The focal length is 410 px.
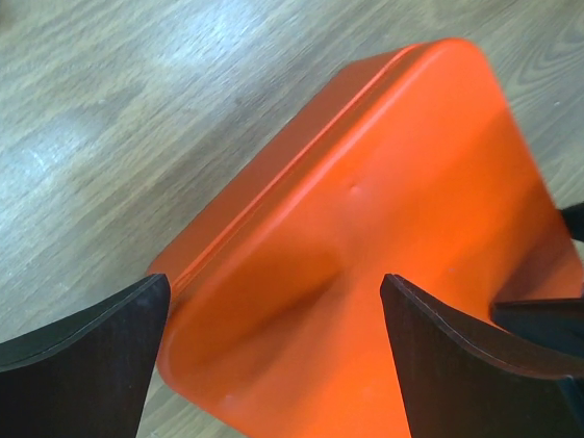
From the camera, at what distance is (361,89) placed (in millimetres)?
174

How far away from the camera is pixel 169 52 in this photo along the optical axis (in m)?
0.191

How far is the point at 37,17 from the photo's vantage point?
170 mm

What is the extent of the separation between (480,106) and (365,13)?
89mm

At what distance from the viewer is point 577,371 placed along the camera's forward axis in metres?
0.060

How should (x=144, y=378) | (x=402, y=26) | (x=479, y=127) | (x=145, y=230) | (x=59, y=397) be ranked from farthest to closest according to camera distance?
(x=402, y=26) > (x=145, y=230) > (x=479, y=127) > (x=144, y=378) > (x=59, y=397)

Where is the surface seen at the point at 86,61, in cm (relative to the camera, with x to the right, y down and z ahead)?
(-9.0, -6.9, 18.0)

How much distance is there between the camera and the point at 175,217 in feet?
0.679

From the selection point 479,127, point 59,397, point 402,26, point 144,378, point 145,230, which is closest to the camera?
point 59,397

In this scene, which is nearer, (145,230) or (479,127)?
(479,127)

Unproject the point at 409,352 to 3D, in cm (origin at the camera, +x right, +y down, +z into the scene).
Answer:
(3.4, 3.9, 11.6)

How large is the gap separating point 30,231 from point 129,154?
0.057 meters

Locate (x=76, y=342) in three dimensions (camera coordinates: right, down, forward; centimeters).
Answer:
(-4.6, 2.7, 8.6)

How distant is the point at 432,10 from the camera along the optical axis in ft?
0.779

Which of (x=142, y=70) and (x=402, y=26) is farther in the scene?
(x=402, y=26)

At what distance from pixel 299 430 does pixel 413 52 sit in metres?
0.169

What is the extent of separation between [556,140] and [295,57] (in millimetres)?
210

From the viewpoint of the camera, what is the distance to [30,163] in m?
0.179

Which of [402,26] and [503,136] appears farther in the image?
[402,26]

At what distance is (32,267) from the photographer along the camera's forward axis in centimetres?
18.7

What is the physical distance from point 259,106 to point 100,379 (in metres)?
0.153

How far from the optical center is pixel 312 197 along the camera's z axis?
0.154 m

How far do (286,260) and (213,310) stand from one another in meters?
0.033
